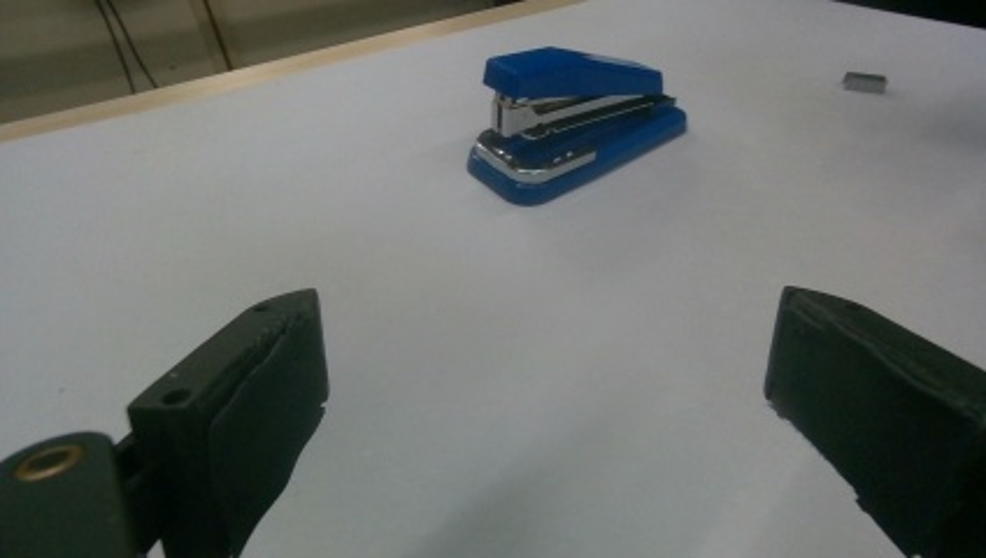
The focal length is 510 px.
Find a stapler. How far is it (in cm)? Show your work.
Pixel: (587, 112)
Opposite edges: (568, 189), (593, 57)
Span in the image = sqrt((593 - 568)^2 + (189 - 57)^2) = 134 px
Real span ≈ 6.6 cm
Distance = focal length * real span / span in the image = 510 * 6.6 / 134 = 25.1 cm
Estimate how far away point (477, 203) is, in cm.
25.3
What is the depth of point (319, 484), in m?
0.151
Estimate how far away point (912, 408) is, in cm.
6.4
